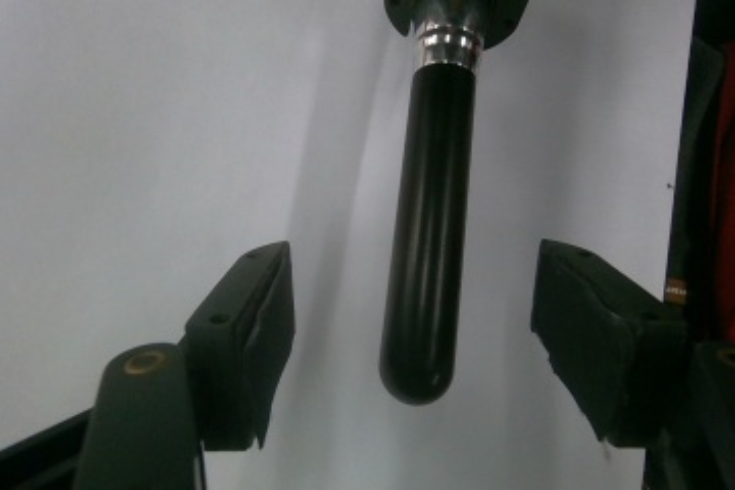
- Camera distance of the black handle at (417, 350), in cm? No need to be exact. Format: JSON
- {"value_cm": 9}
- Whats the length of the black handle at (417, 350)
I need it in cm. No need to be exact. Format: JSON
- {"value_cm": 8}
